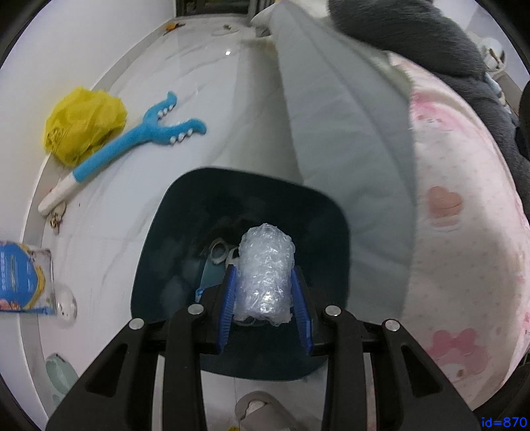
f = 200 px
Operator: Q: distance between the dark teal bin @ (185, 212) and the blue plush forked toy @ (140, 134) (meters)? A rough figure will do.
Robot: around 0.47 m
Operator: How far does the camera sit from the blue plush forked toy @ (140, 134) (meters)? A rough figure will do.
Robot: around 0.52 m
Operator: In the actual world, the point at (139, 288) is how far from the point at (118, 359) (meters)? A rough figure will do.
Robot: around 0.15 m
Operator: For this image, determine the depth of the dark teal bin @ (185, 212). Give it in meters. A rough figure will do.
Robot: around 0.26 m
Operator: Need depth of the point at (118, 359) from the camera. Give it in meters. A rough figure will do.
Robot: around 0.05 m
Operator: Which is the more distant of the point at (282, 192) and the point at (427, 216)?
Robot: the point at (282, 192)
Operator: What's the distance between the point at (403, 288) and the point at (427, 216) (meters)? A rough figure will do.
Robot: around 0.06 m
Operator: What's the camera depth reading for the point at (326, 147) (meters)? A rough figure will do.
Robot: around 0.26 m
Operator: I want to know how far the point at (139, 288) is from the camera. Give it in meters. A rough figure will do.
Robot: around 0.18 m
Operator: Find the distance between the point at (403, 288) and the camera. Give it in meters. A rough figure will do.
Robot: around 0.13 m
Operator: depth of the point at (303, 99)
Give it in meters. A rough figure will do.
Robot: around 0.34 m
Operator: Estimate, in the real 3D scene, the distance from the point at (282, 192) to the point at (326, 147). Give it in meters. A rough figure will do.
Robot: around 0.09 m
